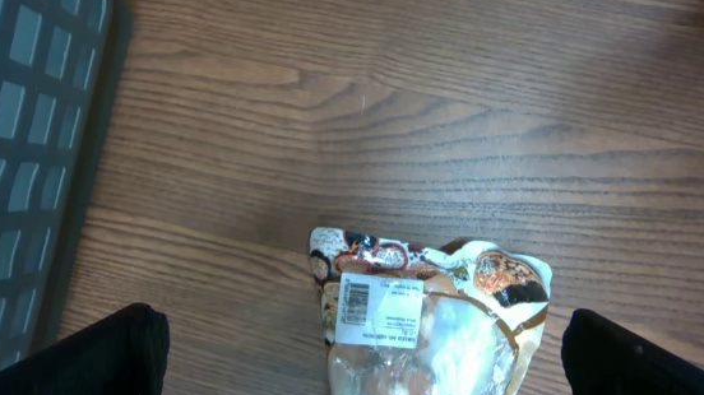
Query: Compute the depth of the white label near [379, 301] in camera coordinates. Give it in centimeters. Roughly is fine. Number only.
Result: 24
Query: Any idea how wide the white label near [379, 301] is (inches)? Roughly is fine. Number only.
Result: 2
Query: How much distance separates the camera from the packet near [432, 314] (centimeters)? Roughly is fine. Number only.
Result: 25
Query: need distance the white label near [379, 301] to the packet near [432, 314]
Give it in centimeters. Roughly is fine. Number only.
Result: 3
